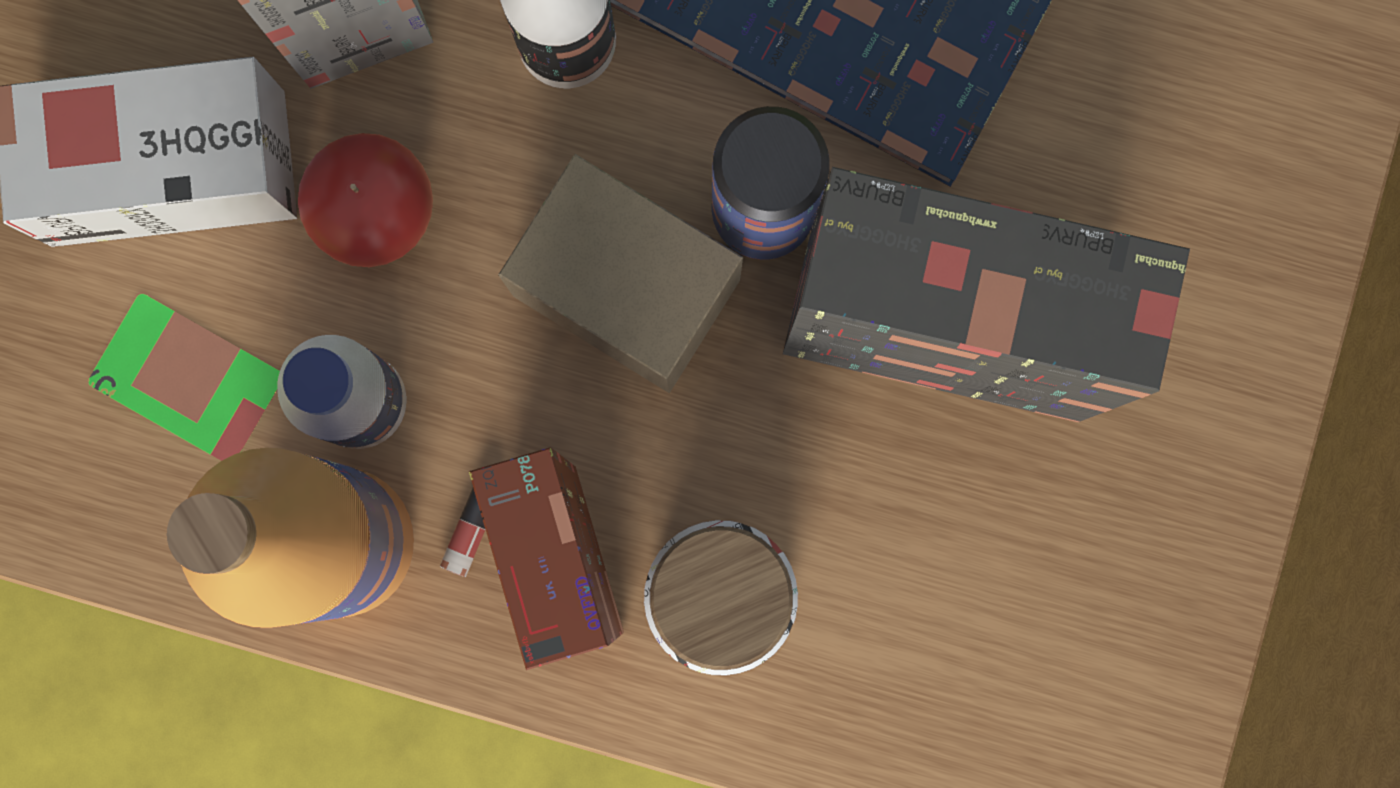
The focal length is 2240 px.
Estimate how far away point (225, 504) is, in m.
0.831
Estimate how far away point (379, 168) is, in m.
1.085
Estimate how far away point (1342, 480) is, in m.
1.552
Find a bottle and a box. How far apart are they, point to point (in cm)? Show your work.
Bottle: pixel (341, 392), depth ≈ 101.0 cm
Box: pixel (622, 273), depth ≈ 105.1 cm
Offset across the image ≈ 13.8 cm
Depth offset = 105.1 - 101.0 = 4.1 cm
Distance = √(offset across the image² + depth offset²) = √(13.8² + 4.1²) = 14.4 cm
